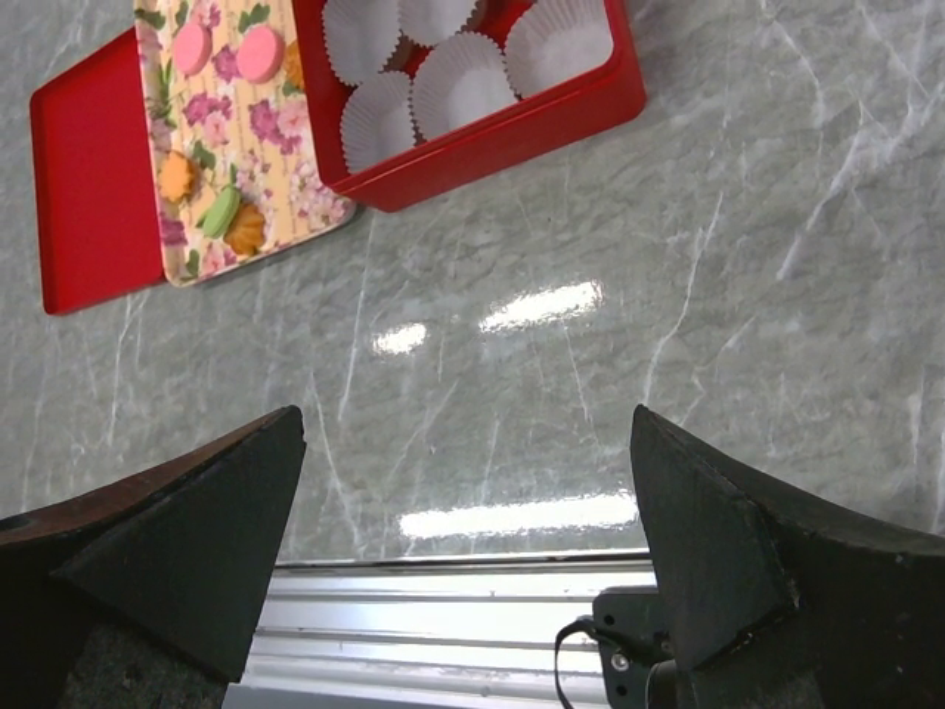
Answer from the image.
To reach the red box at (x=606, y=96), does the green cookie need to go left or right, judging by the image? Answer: right
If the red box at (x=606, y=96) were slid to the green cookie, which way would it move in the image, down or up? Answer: down
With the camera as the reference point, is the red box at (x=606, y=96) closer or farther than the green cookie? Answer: closer
